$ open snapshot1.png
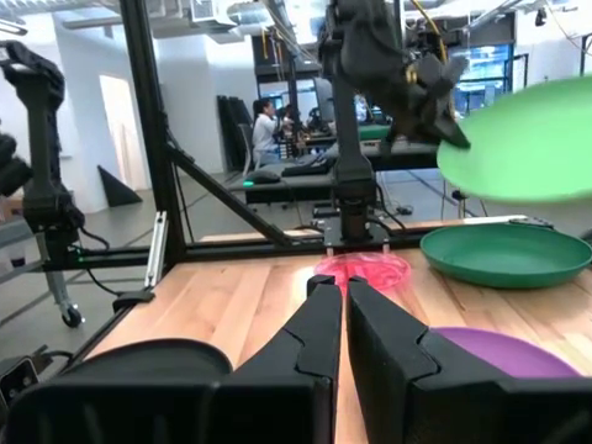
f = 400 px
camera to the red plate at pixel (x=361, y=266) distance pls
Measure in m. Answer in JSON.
{"result_m": 0.67}
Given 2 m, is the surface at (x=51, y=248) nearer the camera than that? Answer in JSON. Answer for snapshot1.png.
{"result": true}
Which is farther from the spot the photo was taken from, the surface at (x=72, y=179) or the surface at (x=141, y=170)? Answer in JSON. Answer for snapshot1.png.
{"result": "surface at (x=141, y=170)"}
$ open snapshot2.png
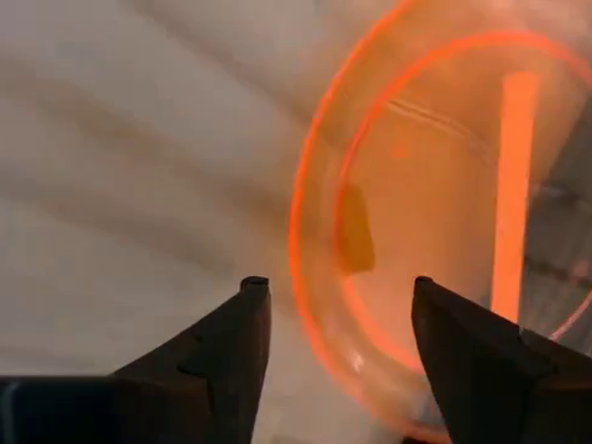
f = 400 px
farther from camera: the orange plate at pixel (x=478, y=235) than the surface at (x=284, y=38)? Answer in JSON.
{"result": true}
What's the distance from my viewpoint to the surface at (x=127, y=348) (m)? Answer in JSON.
{"result_m": 0.11}
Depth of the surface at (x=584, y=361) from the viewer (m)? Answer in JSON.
{"result_m": 0.06}
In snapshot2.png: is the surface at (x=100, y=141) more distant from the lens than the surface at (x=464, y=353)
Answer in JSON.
{"result": true}
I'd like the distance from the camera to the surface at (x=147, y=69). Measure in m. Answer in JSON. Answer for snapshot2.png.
{"result_m": 0.10}
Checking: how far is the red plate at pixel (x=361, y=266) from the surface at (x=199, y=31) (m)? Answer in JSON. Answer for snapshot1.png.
{"result_m": 5.51}
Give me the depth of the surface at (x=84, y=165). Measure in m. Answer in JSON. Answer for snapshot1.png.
{"result_m": 5.18}
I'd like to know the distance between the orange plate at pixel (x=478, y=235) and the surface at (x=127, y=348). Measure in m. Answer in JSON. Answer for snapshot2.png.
{"result_m": 0.13}
